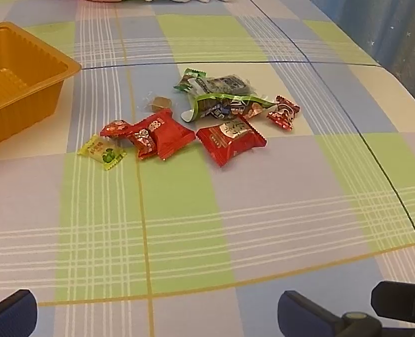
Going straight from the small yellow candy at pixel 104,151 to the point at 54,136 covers 7.5 centimeters.
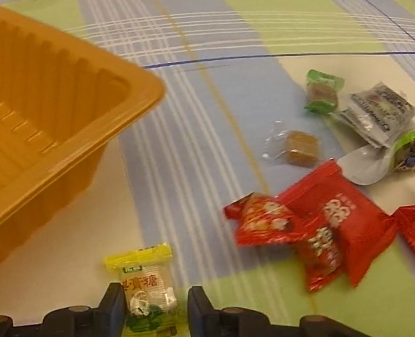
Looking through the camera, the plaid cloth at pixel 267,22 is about 35.3 centimeters away.
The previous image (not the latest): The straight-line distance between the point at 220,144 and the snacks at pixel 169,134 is 5.4 centimeters.
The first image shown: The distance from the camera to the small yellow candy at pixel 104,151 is 37.5 centimeters.
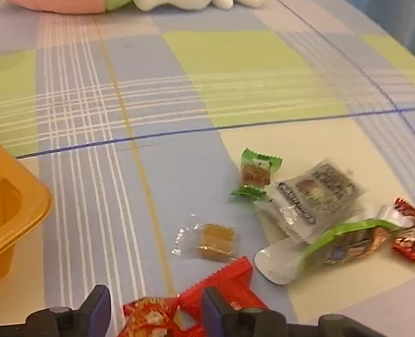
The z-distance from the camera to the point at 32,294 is 19.5 centimeters.
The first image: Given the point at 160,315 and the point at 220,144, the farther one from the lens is the point at 220,144.
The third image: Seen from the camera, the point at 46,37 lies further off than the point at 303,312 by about 19.2 centimeters.
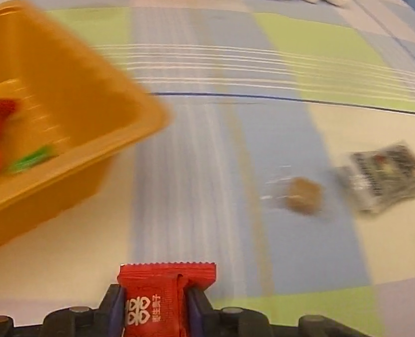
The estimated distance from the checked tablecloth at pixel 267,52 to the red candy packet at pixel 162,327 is 30.8 centimeters.
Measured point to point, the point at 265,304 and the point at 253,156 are 11.0 centimeters apart.
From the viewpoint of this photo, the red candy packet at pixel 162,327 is 13.2 centimeters away.
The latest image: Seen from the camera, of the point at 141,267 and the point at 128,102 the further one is the point at 128,102.
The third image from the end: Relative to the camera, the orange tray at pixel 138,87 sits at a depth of 16.6 centimeters.
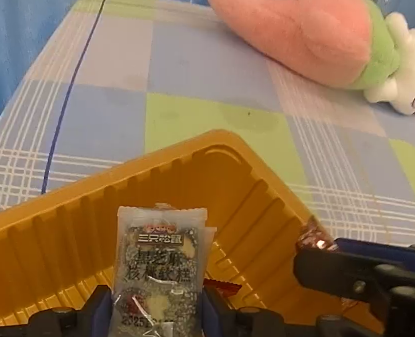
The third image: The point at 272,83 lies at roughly 37.7 centimeters from the camera.
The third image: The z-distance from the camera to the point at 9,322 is 18.0 centimeters.
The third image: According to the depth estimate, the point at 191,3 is 46.3 centimeters from the camera.
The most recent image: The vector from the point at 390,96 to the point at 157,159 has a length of 36.9 centimeters.
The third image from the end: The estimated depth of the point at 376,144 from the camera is 33.4 centimeters.
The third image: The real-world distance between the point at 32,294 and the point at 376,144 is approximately 31.5 centimeters.
